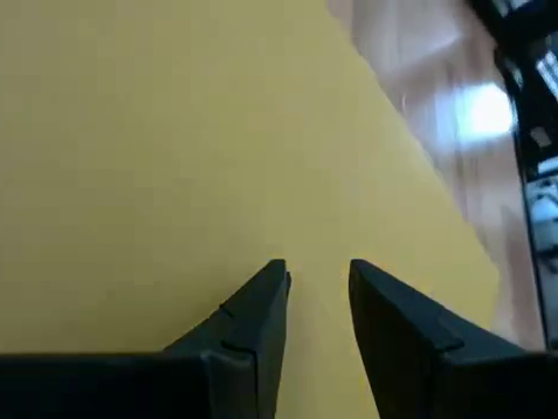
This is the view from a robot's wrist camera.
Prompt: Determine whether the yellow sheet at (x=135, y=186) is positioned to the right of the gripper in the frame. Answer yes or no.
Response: No.

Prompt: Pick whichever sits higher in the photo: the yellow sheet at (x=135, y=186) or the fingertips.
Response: The yellow sheet at (x=135, y=186).

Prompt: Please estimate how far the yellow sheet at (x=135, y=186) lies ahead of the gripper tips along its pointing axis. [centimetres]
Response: 0.5 centimeters.

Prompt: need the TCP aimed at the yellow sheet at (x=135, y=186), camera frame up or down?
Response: Up.

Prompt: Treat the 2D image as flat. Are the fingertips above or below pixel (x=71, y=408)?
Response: Above.

